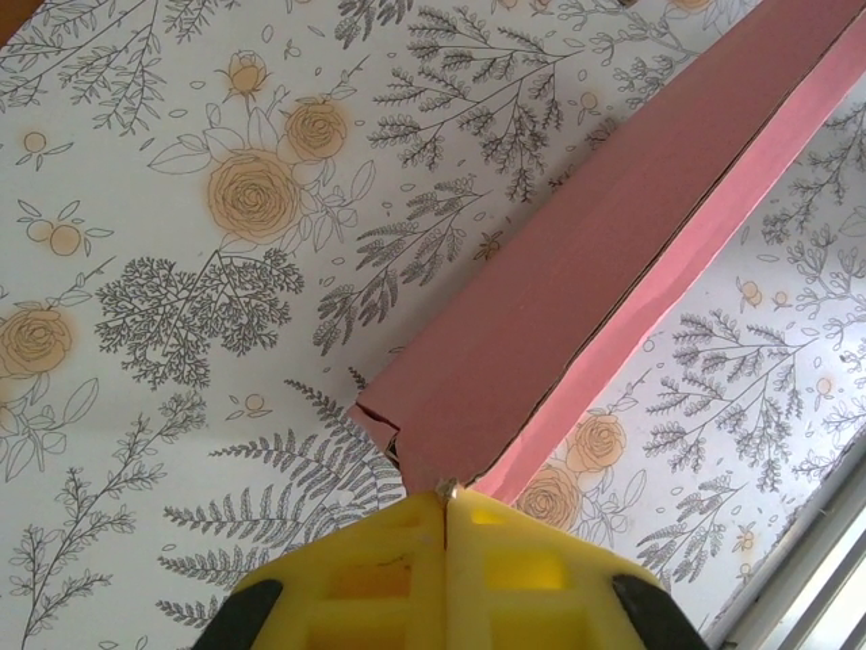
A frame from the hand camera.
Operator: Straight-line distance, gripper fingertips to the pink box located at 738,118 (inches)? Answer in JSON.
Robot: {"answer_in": 5.7}
